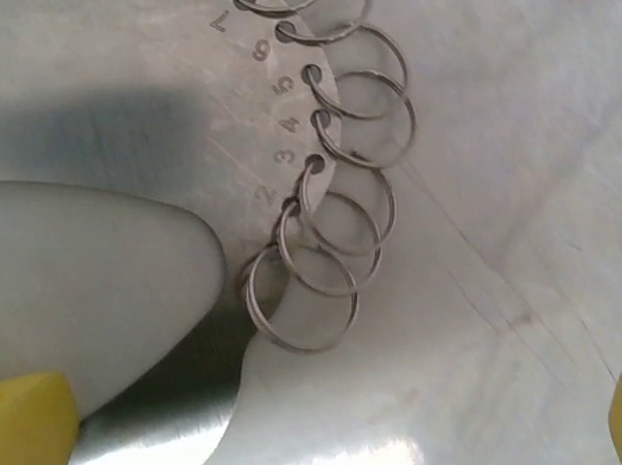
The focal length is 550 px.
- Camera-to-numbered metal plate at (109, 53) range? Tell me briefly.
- 0.099 m.
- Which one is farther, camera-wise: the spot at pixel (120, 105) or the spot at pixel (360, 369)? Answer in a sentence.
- The spot at pixel (360, 369) lies farther out.
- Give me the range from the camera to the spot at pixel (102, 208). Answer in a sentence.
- The depth is 0.102 m.
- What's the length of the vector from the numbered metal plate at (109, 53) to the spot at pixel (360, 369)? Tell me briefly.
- About 0.082 m.
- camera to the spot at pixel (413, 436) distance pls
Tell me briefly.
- Around 0.127 m.
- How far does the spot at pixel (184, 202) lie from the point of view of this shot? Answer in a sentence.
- The camera is 0.106 m from the spot at pixel (184, 202).
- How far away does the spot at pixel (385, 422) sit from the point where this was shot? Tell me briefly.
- 0.125 m from the camera.
